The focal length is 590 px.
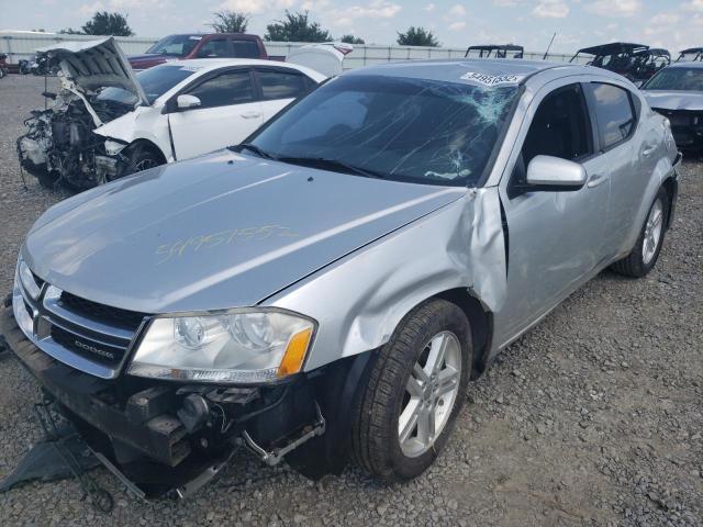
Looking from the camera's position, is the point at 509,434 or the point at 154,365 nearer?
the point at 154,365

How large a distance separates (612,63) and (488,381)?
16444 millimetres

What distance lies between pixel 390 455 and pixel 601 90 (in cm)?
270

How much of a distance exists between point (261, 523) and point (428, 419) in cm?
77

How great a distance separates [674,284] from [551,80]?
91.2 inches

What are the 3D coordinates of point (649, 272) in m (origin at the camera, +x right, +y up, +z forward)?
(2.43, -0.08, 4.77)

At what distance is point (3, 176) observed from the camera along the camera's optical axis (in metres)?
8.02

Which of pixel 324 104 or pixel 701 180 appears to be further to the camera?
pixel 701 180

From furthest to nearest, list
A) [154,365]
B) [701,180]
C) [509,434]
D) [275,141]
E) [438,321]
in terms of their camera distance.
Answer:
[701,180]
[275,141]
[509,434]
[438,321]
[154,365]

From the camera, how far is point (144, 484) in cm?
187

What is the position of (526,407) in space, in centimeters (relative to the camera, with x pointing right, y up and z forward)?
(89, -73, 296)

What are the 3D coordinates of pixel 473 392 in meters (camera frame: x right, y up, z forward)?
(0.64, -0.68, 3.07)

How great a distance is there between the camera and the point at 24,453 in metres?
2.52

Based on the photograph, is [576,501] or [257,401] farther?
[576,501]

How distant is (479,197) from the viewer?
253cm

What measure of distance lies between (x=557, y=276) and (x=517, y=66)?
1221mm

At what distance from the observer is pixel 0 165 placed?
866 centimetres

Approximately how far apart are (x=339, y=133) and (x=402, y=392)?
1.54 meters

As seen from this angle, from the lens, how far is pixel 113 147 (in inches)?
241

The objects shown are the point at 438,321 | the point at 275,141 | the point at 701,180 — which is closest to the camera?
the point at 438,321

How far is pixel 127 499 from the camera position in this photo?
7.50ft

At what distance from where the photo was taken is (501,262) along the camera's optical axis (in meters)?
2.58

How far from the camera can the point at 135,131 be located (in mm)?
6160
